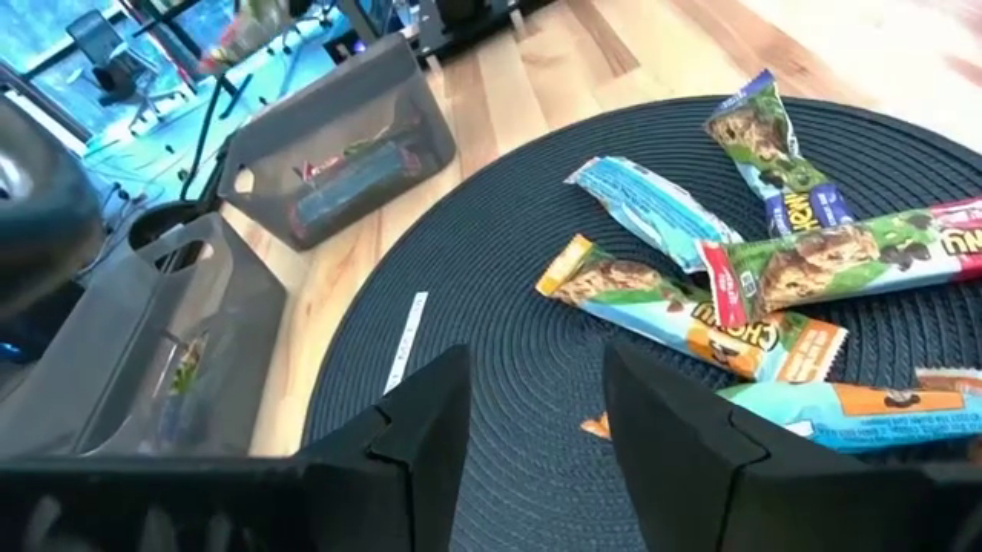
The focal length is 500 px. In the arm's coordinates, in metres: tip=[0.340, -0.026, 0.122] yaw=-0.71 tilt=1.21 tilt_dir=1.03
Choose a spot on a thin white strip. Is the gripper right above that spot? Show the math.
Thin white strip: at (401, 361)
Where the gripper would land: (660, 551)
Gap right in the picture ≈ -0.130 m
Gap up in the picture ≈ 0.127 m
Picture right, in the arm's axes = (cos(yaw), sin(yaw)) = (cos(-0.71), sin(-0.71)) = (0.758, -0.652)
Picture up, in the arm's axes = (-sin(yaw), cos(yaw)) = (0.652, 0.758)
Move = gap right × picture right + gap up × picture up = -0.130 × (0.758, -0.652) + 0.127 × (0.652, 0.758) = (-0.016, 0.181) m
Goal = tip + move = (0.340, -0.026) + (-0.016, 0.181) = (0.324, 0.155) m
Length of the move = √((-0.016)² + 0.181²) = 0.182 m
Lined up (within 0.02 m)? 0.182 ≥ 0.02, so no
